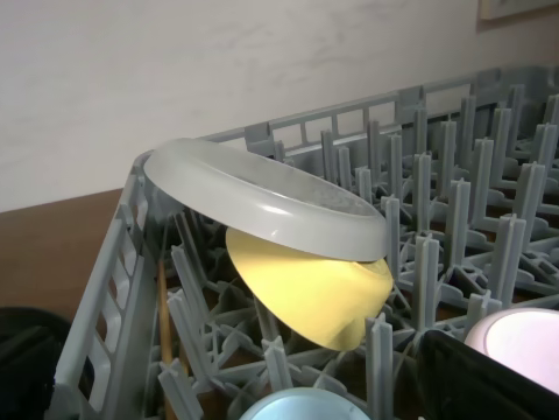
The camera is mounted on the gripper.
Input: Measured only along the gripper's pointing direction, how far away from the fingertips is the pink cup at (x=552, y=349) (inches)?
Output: 1.4 in
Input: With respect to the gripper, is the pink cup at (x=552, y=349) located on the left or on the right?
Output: right
